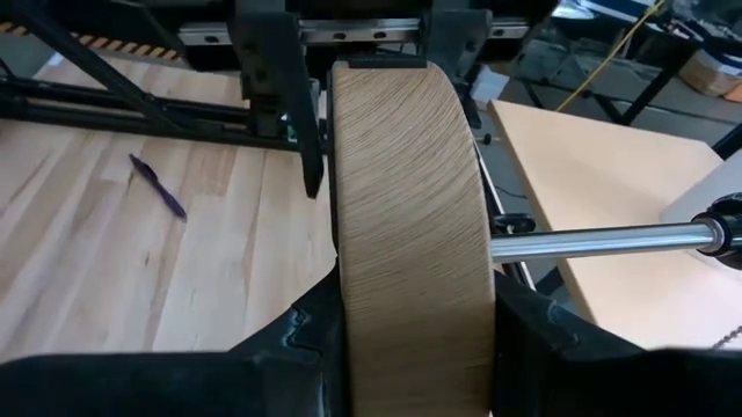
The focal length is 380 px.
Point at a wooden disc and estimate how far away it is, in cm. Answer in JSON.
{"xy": [413, 235], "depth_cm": 7.9}
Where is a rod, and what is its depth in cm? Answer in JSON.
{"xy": [591, 242], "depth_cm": 14.9}
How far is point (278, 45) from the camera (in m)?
0.152
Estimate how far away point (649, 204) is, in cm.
83.2
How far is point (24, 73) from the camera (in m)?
0.562
